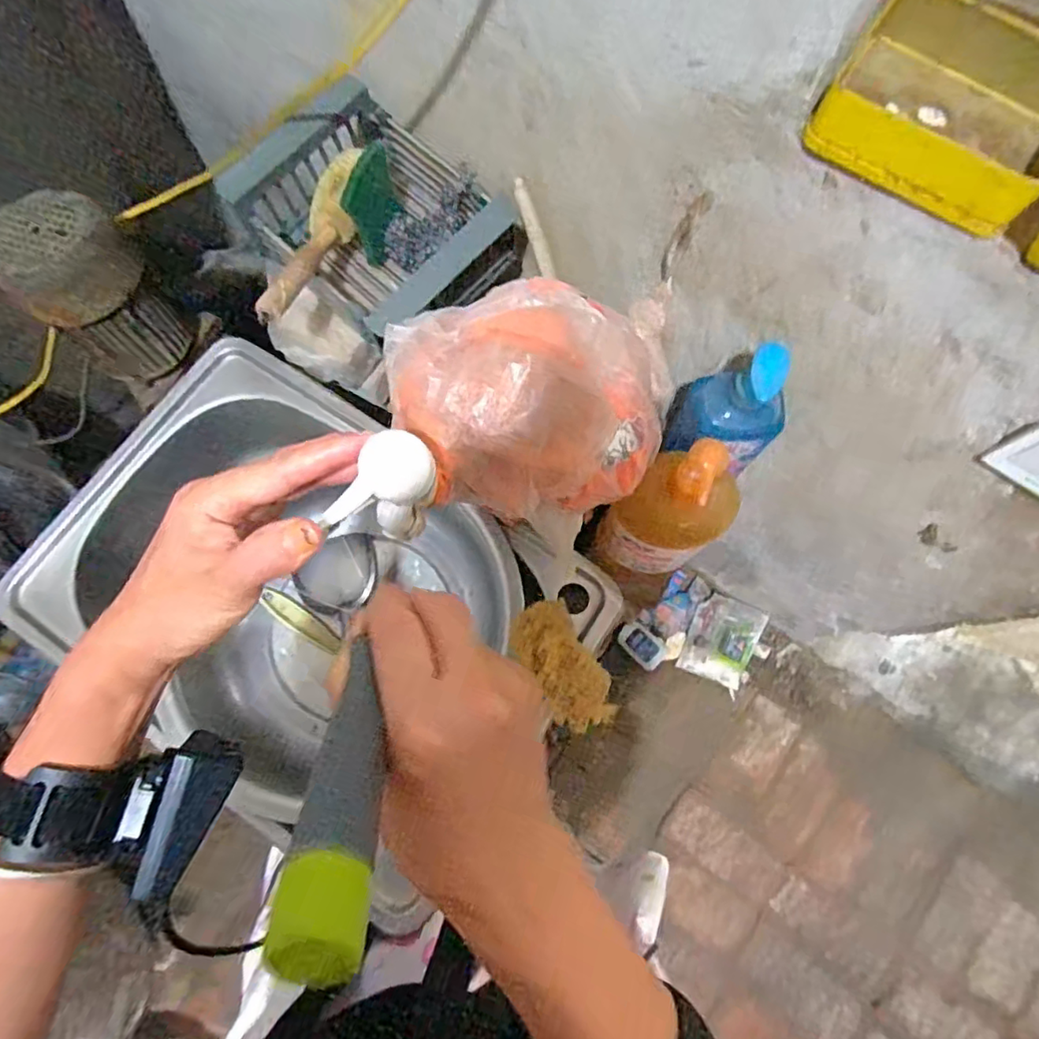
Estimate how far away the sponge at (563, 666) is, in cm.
54.8
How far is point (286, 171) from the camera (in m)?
0.588
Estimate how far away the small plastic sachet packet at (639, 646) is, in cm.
123.9
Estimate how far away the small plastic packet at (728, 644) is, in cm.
123.1
